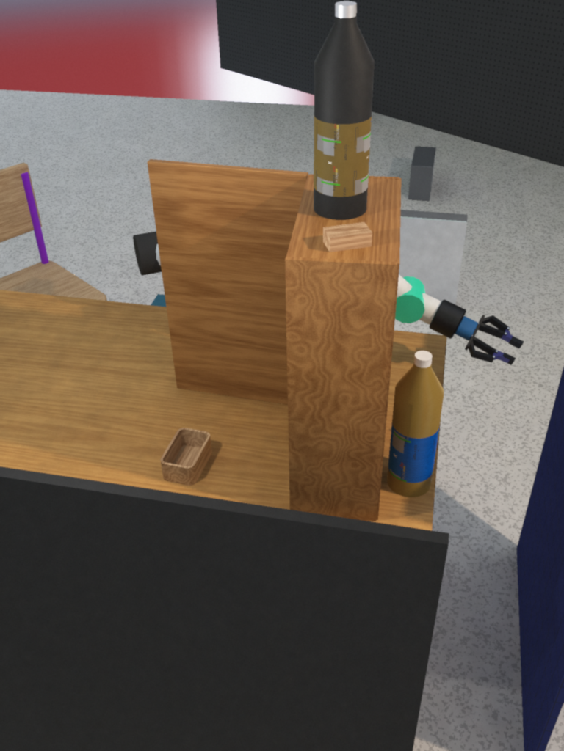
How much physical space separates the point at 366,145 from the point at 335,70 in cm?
13.0

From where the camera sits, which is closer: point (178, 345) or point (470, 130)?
point (178, 345)

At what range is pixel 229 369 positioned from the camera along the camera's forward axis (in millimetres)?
1690

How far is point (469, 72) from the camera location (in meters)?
4.901

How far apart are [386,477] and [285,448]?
0.730ft

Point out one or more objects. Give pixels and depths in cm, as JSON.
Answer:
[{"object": "block", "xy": [347, 237], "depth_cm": 112.6}]

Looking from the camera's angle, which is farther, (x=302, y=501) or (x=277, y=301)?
(x=277, y=301)

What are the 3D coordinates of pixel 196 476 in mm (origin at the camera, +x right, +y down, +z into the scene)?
(-172, 203, 1518)

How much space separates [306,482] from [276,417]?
1.013 ft

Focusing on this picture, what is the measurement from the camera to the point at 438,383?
1.351m

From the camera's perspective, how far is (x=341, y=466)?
1.357m

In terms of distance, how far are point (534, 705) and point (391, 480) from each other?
0.752 metres

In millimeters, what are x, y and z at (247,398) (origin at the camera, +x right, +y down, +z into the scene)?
(-80, 53, 1729)

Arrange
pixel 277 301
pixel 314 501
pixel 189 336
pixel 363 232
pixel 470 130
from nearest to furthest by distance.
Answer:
pixel 363 232 → pixel 314 501 → pixel 277 301 → pixel 189 336 → pixel 470 130

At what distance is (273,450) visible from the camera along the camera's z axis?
159.4 centimetres

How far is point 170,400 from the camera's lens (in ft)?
5.687

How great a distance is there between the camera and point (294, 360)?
4.027ft

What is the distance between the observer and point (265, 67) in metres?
6.206
